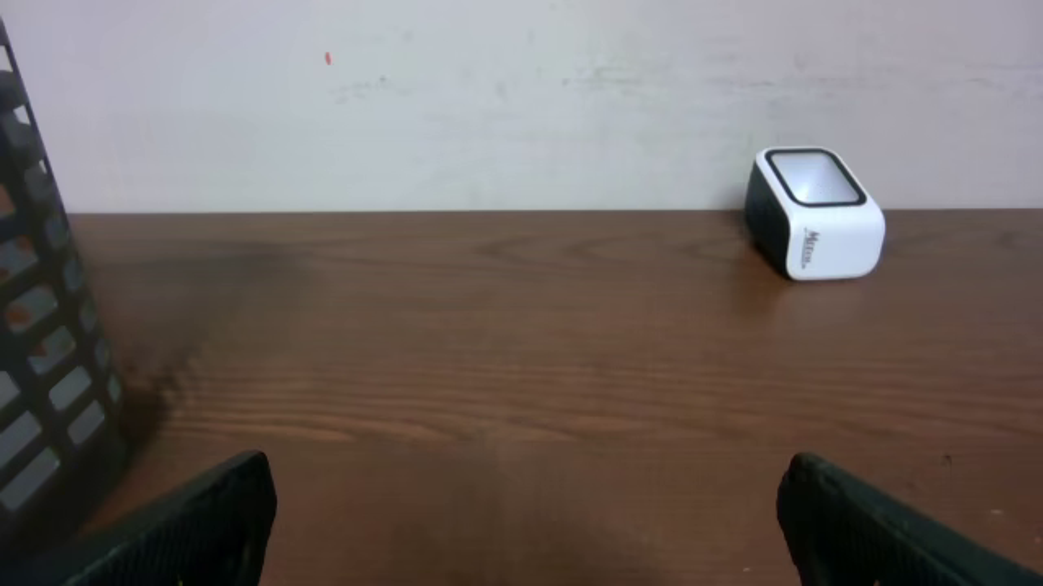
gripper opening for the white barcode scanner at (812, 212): 11.7 cm.
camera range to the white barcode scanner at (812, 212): 45.0 cm.
